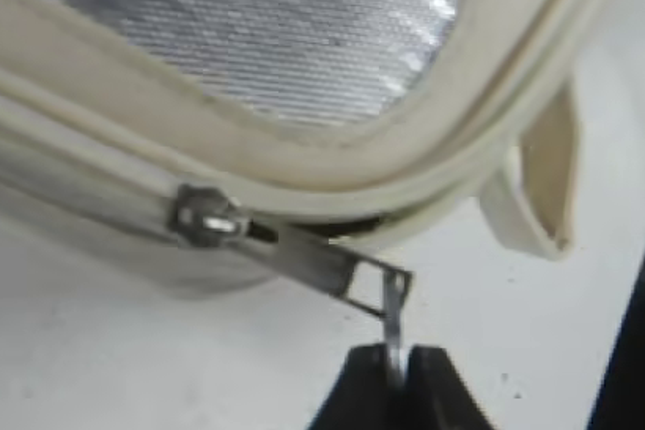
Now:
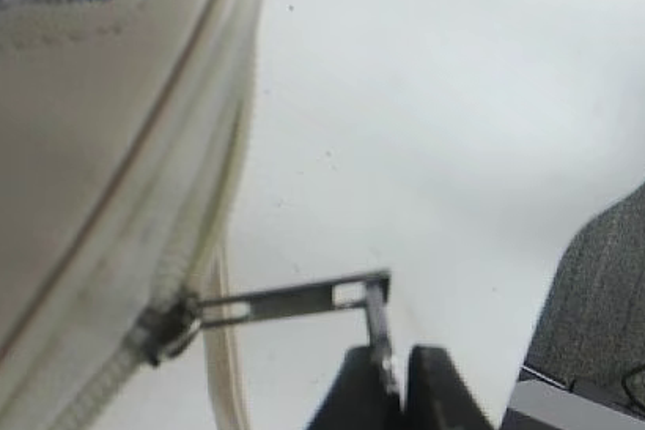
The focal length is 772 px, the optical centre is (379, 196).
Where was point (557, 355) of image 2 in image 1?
hidden
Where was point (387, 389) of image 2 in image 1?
on the gripper
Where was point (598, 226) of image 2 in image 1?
hidden
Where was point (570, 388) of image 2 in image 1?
hidden
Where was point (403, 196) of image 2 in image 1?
out of view
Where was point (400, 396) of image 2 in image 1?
on the gripper
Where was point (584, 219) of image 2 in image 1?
out of view
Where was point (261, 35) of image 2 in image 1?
out of view
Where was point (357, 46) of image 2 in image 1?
out of view
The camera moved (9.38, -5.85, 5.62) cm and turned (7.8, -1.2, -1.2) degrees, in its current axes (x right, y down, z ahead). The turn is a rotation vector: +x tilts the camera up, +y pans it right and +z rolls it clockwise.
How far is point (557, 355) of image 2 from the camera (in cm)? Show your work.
In image 1: hidden, so can't triangulate
Depth by eye: about 109.6 cm
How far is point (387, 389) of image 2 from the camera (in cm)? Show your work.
In image 1: it moves with the camera, so can't triangulate
Depth by eye: about 10.2 cm
